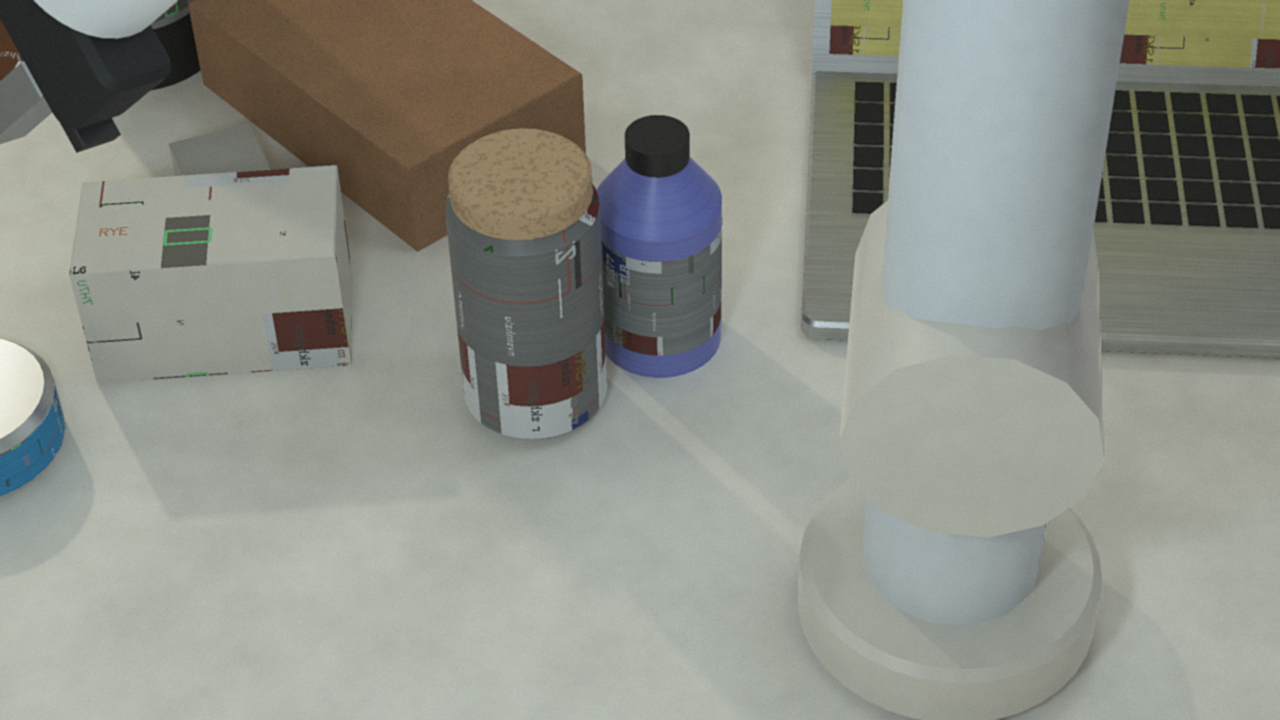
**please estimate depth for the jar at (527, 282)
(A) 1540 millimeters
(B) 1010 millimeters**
(B) 1010 millimeters

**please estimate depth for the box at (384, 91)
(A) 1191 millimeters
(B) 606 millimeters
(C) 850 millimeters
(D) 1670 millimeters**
(A) 1191 millimeters

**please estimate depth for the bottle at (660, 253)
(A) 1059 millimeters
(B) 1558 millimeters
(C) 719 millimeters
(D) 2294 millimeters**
(A) 1059 millimeters

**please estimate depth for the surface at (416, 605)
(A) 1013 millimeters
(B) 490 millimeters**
(A) 1013 millimeters

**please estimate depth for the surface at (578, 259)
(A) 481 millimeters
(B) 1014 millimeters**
(B) 1014 millimeters

